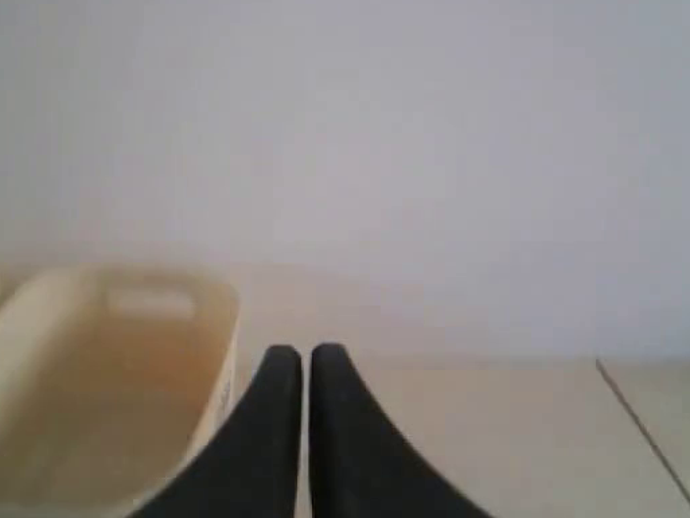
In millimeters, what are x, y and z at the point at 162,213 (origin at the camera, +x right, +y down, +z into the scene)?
(-159, -40, 569)

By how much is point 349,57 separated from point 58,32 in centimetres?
21.7

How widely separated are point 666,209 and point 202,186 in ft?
1.34

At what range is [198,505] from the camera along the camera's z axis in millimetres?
70

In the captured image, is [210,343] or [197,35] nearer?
[197,35]

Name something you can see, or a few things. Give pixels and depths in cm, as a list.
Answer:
- bin (74,408): 57.4 cm

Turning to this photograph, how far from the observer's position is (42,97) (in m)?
0.50

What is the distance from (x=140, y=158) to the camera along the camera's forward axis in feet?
1.76

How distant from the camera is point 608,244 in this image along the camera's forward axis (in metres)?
0.62

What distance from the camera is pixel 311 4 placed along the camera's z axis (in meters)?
0.48

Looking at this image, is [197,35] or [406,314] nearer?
[197,35]

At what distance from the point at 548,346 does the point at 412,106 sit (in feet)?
1.01

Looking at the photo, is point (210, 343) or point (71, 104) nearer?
point (71, 104)

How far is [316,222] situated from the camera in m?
0.59

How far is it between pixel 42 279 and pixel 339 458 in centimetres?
50.7

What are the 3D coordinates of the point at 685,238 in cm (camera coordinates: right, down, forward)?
(30.9, -1.9, 62.4)

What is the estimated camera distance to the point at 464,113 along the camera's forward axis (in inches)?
21.06

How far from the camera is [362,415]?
3.64 inches
